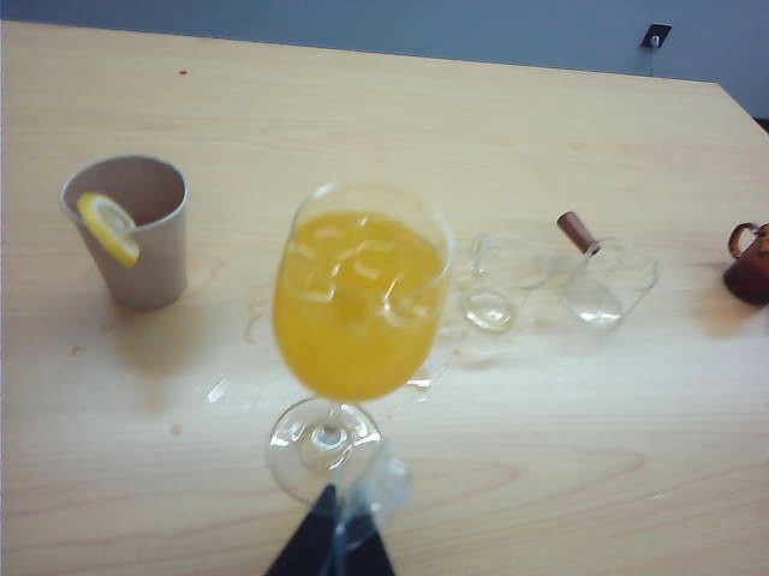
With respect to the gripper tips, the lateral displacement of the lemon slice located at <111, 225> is 155 millimetres to the left.
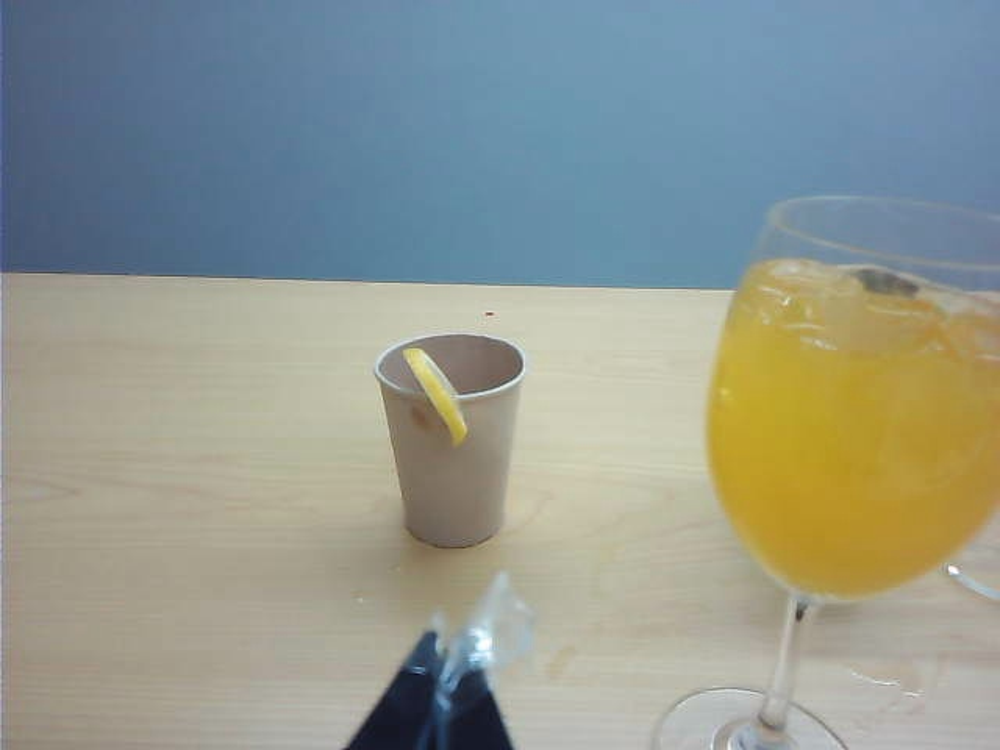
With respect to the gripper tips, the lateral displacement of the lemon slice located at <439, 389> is 22 millimetres to the left.
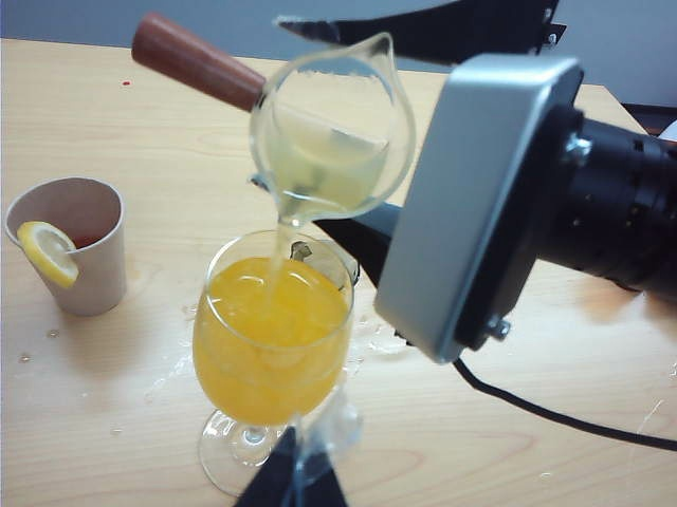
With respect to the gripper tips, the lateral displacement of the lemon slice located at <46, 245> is 181 millimetres to the left.
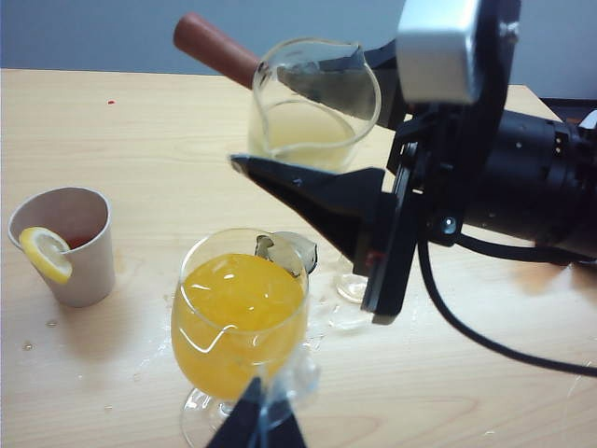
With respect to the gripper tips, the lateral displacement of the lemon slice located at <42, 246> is 184 millimetres to the left.
